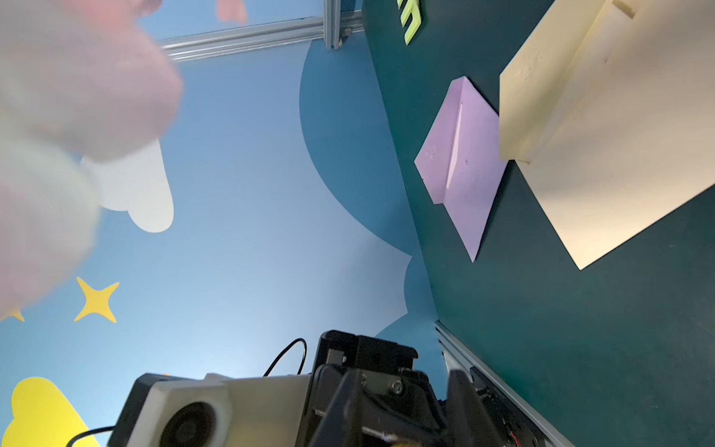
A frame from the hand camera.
- camera depth of the point at column 662, row 298: 7.2 inches
- the point at column 533, row 417 camera range: 15.2 inches
- range to the point at column 16, row 416: 27.4 inches
- est. distance the point at column 662, row 298 to the point at column 16, row 416: 39.4 inches
